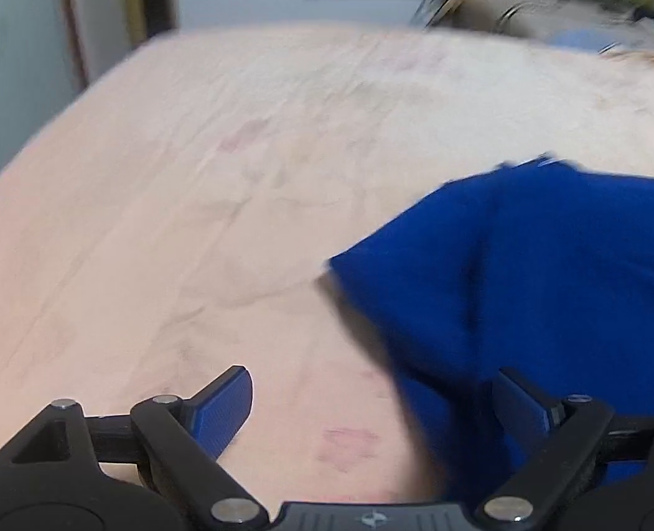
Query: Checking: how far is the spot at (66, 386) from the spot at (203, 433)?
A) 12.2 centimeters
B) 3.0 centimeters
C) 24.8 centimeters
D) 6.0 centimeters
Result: A)
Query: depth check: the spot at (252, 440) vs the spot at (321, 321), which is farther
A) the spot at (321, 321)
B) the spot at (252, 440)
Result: A)
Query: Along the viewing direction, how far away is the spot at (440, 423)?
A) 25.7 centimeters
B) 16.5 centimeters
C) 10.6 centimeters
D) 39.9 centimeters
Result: B)
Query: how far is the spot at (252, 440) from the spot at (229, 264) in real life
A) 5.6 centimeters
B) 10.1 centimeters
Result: B)
